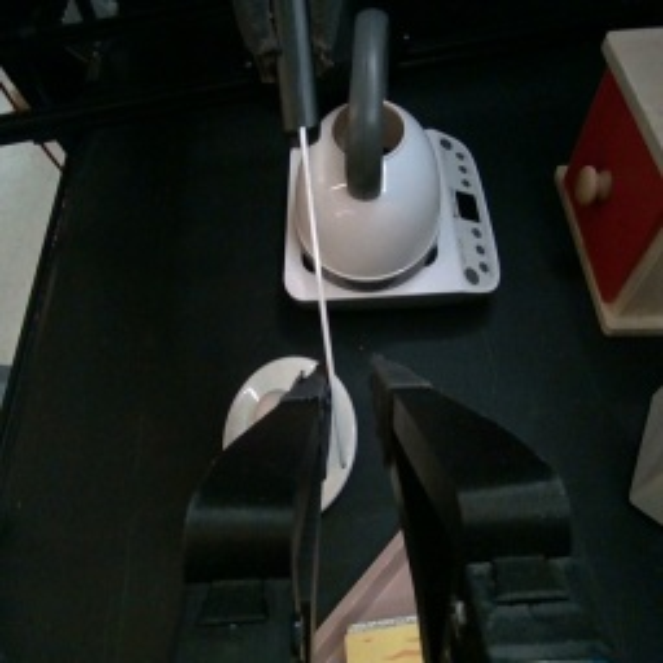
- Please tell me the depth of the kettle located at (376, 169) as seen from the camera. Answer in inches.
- approximately 11.4 in
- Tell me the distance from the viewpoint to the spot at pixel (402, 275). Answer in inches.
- approximately 13.1 in
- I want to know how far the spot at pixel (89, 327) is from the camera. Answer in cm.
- approximately 38.6 cm
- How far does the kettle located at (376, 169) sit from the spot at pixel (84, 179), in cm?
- approximately 39.1 cm
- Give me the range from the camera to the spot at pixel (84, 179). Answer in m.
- approximately 0.489 m
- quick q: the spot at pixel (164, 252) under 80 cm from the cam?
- yes
